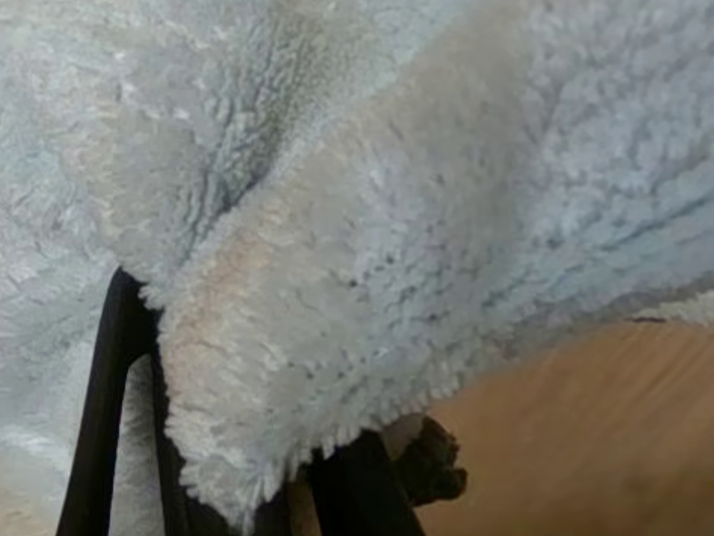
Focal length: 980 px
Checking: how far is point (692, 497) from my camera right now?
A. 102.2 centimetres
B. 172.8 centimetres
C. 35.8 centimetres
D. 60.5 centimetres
D.
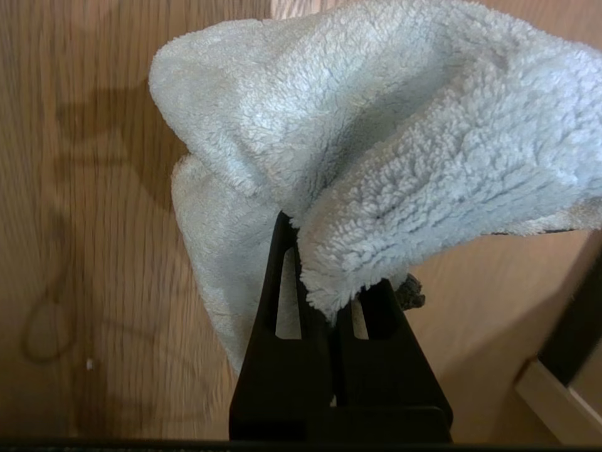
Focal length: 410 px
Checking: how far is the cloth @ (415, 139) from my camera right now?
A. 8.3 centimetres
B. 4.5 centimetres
A.
